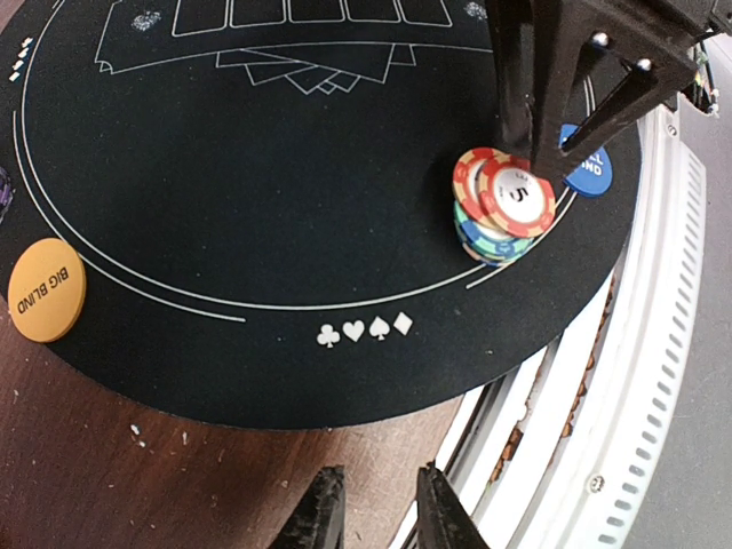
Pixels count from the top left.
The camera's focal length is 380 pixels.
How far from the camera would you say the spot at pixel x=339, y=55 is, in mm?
roughly 187 millimeters

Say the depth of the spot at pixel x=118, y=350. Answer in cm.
roughly 13.9 centimeters

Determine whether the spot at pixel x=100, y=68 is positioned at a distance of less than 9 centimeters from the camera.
no

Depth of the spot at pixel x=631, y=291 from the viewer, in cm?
roughly 19.7 centimeters

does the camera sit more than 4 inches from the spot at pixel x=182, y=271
yes

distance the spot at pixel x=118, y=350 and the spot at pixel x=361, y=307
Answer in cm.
roughly 11.0 centimeters

